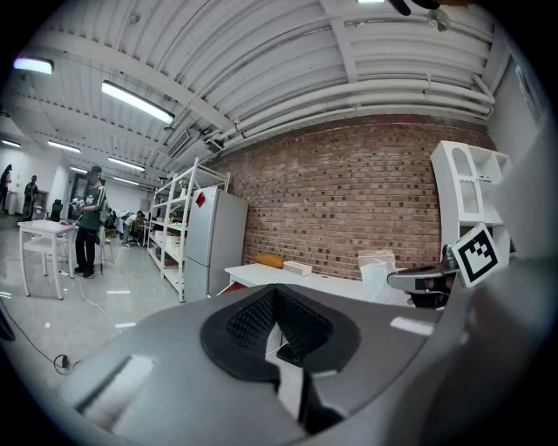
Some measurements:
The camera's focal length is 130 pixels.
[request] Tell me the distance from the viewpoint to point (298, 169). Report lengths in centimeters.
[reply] I'd estimate 150.9 centimeters.
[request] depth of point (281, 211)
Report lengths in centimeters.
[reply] Somewhere near 154.5 centimeters.
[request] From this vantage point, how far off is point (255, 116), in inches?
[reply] Approximately 55.8 inches.
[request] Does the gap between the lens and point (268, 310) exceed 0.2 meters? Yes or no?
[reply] no
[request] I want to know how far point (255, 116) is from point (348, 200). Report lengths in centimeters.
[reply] They're about 151.8 centimeters apart.
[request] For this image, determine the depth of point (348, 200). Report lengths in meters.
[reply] Roughly 1.181 meters.
